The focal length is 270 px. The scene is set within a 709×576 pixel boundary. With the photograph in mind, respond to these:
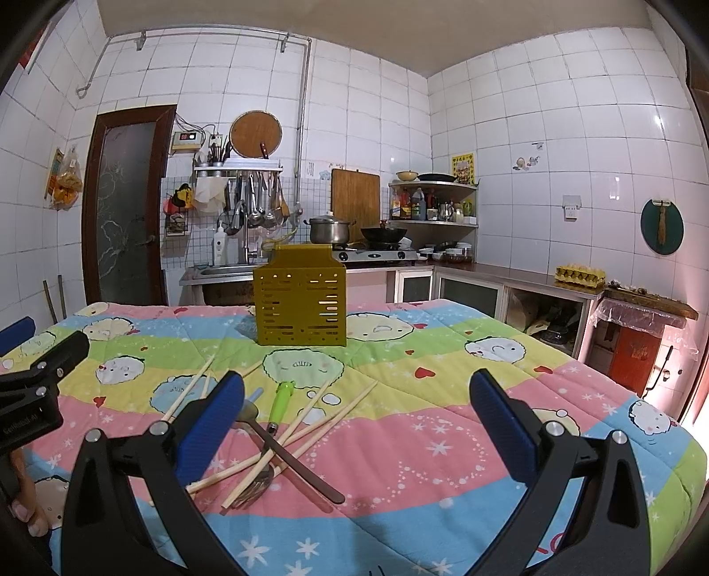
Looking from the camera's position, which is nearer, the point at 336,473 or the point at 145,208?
the point at 336,473

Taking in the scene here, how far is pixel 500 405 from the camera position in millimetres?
78

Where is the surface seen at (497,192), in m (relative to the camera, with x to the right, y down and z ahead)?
(1.112, -0.766, 1.825)

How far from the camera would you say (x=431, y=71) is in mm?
2032

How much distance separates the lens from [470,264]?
191.9cm

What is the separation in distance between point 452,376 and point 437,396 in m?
0.050

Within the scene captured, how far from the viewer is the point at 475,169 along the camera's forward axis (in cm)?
197.3

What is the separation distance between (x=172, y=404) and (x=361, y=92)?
245.9cm

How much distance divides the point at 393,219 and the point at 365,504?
219.1cm

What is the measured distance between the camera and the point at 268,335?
435mm

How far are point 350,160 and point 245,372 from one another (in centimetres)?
197.9

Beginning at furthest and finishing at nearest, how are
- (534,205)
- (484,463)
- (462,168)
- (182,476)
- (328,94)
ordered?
(462,168) > (328,94) > (534,205) > (484,463) > (182,476)

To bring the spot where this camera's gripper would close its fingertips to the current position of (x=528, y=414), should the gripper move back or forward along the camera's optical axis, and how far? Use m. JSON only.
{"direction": "back", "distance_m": 0.061}

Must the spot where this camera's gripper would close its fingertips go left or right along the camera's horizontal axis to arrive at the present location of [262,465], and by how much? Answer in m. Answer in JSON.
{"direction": "left", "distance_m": 0.073}

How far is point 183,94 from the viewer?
1211mm

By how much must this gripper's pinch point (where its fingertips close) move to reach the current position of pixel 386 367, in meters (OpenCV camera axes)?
(0.041, 0.066, 0.229)

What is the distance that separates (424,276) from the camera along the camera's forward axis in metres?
1.753

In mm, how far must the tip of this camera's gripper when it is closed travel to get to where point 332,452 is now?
127

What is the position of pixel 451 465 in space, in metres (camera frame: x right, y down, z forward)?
(0.078, 0.141, 0.178)

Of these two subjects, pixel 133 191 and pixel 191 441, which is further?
pixel 133 191

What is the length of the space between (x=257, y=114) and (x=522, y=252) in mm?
2127

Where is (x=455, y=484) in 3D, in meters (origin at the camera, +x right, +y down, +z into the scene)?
(0.076, 0.146, 0.158)

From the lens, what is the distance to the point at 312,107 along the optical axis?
5.595 feet

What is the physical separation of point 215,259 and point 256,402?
1.521m

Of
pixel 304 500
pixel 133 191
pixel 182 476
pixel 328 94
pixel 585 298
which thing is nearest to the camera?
pixel 182 476

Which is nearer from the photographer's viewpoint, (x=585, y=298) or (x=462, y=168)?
(x=585, y=298)

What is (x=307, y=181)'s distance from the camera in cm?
181.6
